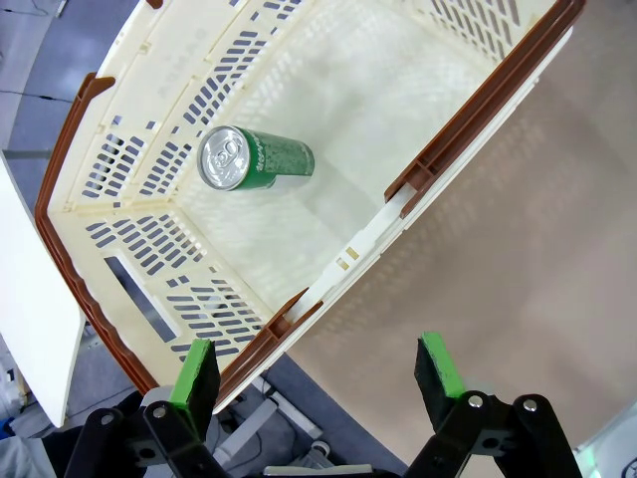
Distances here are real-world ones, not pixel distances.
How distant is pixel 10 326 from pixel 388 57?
48.67 inches

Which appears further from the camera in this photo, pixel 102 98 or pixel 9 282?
pixel 9 282

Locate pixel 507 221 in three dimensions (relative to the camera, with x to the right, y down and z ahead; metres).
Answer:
(0.186, -0.024, 0.320)

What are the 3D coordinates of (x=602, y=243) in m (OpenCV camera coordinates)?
(0.288, -0.002, 0.284)

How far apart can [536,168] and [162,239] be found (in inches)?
16.02

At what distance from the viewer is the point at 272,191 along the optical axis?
1.323 ft

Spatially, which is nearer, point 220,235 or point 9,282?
point 220,235

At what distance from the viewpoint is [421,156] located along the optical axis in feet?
0.488

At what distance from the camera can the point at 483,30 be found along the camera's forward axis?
23.1 centimetres

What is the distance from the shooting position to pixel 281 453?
1540 mm

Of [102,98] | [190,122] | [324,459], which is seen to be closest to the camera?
[102,98]

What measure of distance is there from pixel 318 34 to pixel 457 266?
0.957 feet

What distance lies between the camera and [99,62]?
1691 mm

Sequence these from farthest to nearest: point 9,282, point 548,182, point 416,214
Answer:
point 9,282, point 548,182, point 416,214

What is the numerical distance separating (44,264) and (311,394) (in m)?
1.165

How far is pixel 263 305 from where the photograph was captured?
42.4 centimetres

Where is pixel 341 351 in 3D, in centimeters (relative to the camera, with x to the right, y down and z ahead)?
(2.8, 12.1, 40.2)

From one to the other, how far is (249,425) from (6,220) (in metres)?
1.123

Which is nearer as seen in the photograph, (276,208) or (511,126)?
(511,126)

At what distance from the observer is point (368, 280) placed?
1.243ft

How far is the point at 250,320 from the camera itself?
1.295ft

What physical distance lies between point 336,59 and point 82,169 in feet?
0.927

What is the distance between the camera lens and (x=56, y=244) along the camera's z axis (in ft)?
0.872
